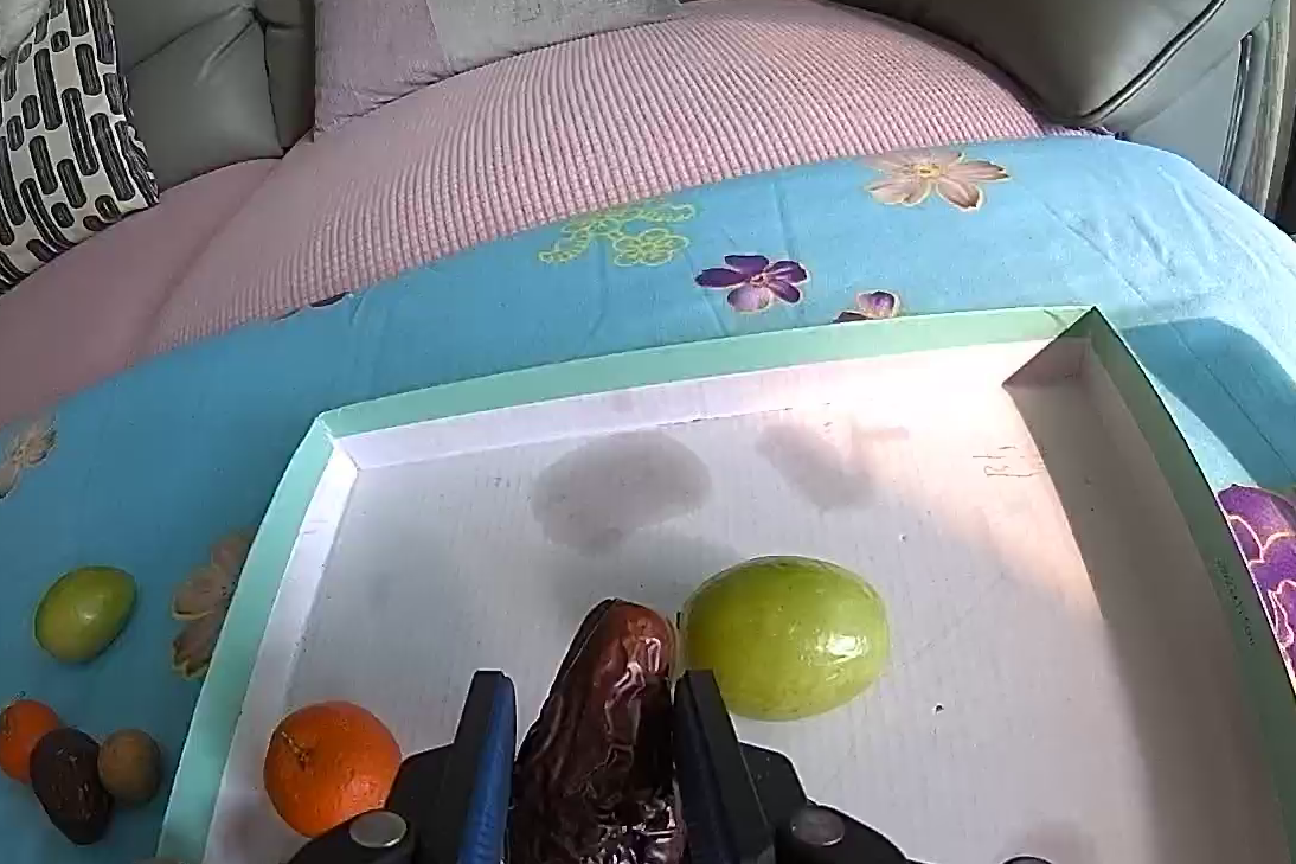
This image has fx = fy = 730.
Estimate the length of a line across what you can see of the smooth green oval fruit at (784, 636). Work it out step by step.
True size ≈ 3.9 cm
Edge pixels: (777, 554), (792, 721)
Apparent size = √((792 - 777)² + (721 - 554)²) = 168 px
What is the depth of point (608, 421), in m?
0.26
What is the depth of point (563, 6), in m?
0.60
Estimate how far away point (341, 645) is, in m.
0.23
